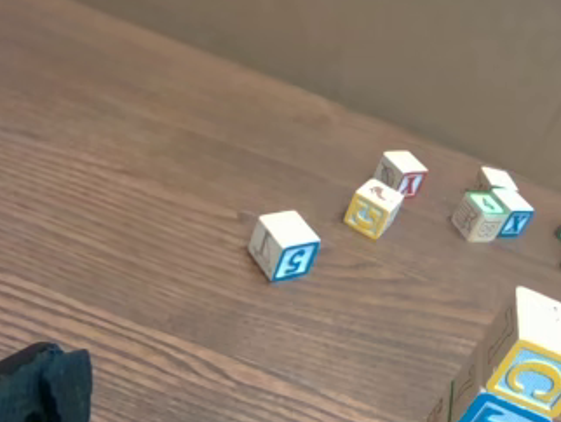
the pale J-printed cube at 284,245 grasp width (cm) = 4.7
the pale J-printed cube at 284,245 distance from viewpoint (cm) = 33.8
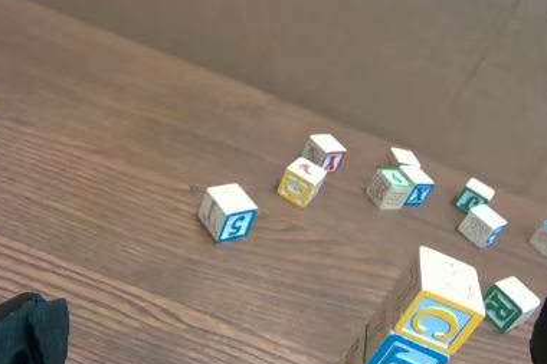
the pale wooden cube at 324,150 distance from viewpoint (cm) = 47.6
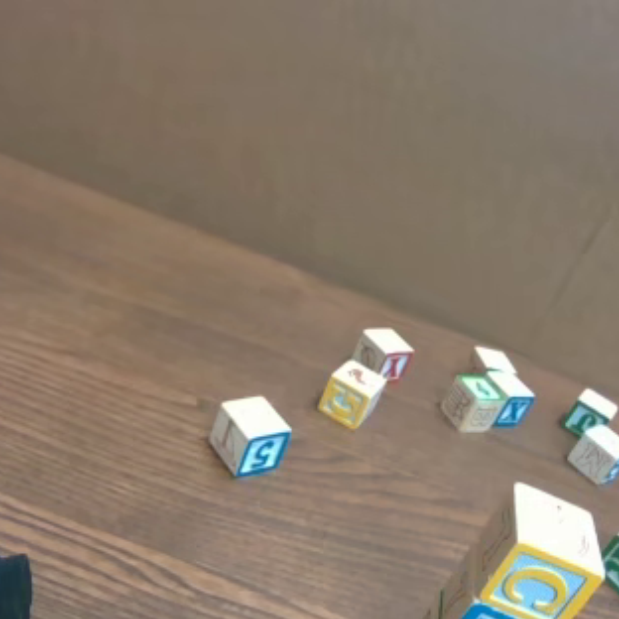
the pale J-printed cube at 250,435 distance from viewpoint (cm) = 33.9
